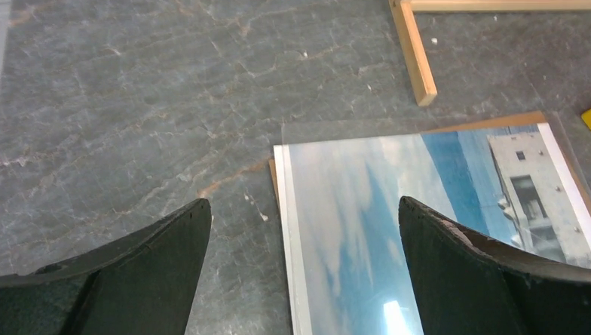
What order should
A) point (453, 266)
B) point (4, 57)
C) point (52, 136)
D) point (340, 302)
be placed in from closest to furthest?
point (453, 266) < point (340, 302) < point (52, 136) < point (4, 57)

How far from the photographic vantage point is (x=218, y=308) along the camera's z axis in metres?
0.263

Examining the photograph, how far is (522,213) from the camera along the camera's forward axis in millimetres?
303

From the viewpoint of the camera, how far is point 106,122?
1.036ft

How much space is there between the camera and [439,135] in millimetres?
328

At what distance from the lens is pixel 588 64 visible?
0.380 metres

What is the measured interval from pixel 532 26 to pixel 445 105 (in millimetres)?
186

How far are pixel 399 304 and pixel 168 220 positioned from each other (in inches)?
8.80

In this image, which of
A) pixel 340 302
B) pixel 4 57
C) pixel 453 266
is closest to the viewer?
pixel 453 266

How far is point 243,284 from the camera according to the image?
10.65 inches

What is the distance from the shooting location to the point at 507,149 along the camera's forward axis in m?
0.327

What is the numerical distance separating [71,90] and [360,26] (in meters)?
0.315

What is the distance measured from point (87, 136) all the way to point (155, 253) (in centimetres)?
26.9

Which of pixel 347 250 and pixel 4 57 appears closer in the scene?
pixel 347 250

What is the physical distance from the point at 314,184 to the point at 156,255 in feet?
0.705

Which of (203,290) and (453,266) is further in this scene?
(203,290)

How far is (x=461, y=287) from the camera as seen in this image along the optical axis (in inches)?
3.42

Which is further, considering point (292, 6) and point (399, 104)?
point (292, 6)

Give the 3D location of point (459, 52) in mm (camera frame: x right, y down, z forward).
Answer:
(194, -136, 374)

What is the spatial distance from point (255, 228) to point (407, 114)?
0.641 ft

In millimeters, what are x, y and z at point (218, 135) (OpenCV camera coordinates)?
(-74, -31, 318)

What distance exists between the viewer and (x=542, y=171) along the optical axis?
12.62 inches

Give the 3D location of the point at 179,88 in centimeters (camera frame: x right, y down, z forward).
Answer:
(-11.8, -8.0, 33.4)
